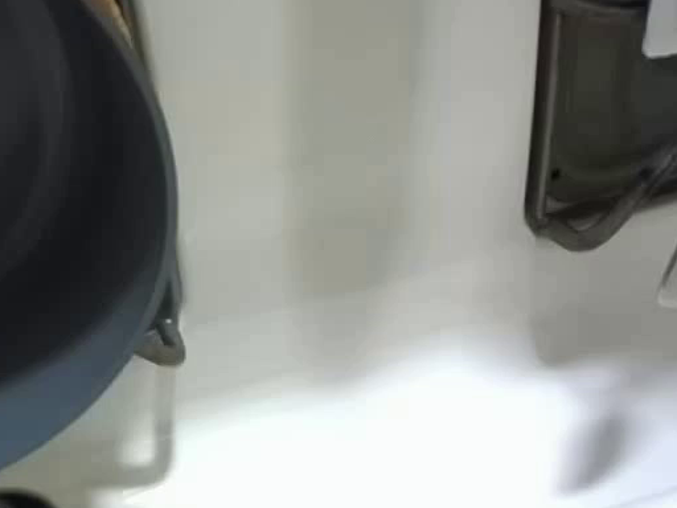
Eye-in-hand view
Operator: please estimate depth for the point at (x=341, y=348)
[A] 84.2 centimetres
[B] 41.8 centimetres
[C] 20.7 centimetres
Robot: B
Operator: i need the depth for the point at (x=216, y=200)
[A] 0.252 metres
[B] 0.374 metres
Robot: B
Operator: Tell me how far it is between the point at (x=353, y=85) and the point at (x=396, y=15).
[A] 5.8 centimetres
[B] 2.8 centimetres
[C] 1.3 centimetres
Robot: B
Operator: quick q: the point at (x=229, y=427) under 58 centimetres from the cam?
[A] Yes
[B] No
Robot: A
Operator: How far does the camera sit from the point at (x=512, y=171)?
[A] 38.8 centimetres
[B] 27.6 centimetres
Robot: A
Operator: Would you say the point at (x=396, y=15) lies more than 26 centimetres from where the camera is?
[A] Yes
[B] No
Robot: A
